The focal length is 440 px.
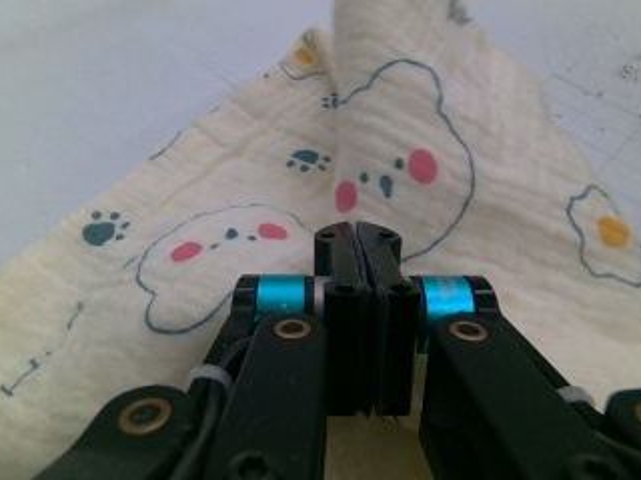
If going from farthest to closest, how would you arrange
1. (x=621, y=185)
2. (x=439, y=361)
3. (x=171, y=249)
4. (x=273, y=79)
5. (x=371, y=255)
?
(x=273, y=79), (x=621, y=185), (x=171, y=249), (x=371, y=255), (x=439, y=361)

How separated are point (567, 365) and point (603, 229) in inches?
2.55

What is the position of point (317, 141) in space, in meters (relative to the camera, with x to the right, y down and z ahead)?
(-0.001, -0.041, 0.181)

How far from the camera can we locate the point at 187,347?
98 millimetres

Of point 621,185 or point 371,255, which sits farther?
point 621,185

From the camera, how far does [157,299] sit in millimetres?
106

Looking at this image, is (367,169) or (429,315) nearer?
(429,315)

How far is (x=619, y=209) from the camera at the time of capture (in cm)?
17.2

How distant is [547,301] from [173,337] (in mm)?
110

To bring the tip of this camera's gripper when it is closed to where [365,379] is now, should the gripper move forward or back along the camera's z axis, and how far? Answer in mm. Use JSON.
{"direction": "back", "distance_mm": 28}

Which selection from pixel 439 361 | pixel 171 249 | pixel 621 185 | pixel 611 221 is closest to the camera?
pixel 439 361

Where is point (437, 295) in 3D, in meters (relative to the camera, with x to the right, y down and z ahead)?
(0.023, 0.011, 0.085)

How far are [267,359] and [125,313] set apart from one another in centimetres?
5.3

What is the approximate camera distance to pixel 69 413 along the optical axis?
0.288ft

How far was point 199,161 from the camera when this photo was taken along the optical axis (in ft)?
0.57

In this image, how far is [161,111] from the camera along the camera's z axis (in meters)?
0.19

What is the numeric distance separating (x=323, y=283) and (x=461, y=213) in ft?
0.29

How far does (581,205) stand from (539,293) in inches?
1.81

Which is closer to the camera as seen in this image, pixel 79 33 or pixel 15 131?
pixel 15 131

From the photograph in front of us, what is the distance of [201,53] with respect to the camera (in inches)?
8.63

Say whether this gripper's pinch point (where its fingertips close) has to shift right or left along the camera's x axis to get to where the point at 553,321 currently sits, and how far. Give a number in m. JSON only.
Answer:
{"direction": "right", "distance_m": 0.061}

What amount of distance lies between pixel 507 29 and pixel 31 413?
0.29m

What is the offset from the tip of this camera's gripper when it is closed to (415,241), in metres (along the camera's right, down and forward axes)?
(0.025, -0.006, 0.037)

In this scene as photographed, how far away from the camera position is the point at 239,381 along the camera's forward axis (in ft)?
0.20

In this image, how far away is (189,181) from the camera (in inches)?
6.52

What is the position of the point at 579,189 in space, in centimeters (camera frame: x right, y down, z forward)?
(9.9, -1.9, 16.7)

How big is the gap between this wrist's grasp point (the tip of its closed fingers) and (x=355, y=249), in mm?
11
